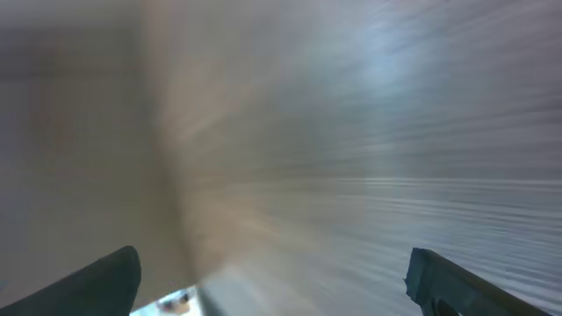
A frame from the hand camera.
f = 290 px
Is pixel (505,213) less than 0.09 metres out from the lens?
No
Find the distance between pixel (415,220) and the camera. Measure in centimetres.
16.4 centimetres
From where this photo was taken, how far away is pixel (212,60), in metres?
0.371 metres
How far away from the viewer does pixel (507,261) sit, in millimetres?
127 millimetres
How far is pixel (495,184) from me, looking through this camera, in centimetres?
12.4 centimetres
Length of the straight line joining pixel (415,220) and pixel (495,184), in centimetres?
5.0 centimetres
